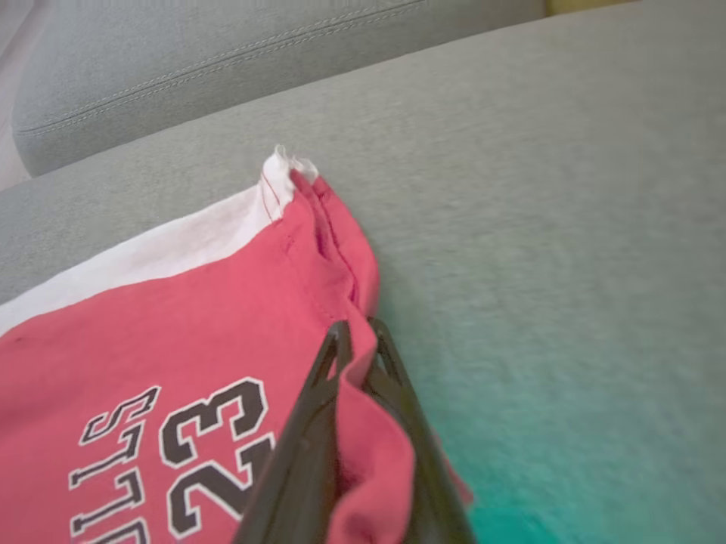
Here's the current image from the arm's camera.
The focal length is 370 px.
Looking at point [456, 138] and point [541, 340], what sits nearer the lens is point [541, 340].
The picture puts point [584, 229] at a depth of 5.0 inches.
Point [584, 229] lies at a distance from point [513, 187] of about 1.1 inches.
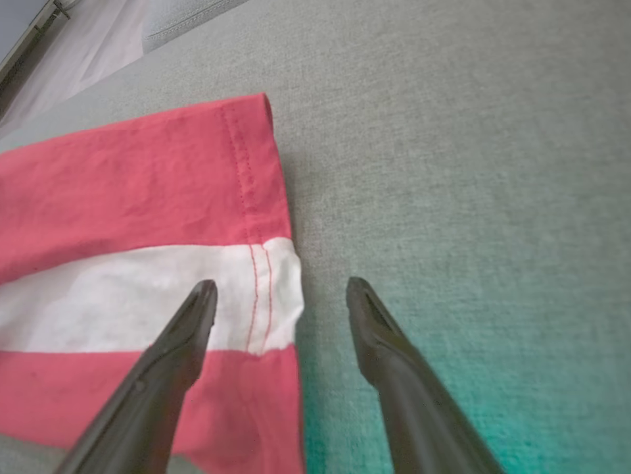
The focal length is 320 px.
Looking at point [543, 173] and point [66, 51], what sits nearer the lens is point [543, 173].
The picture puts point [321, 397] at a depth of 4.2 inches.
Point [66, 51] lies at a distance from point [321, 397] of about 103.9 inches.
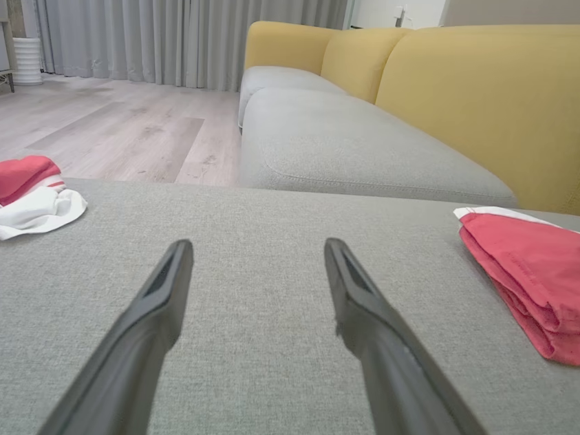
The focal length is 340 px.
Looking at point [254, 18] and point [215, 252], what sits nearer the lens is point [215, 252].
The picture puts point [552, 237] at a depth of 12.2 inches.
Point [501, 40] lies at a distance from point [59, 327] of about 45.1 inches.
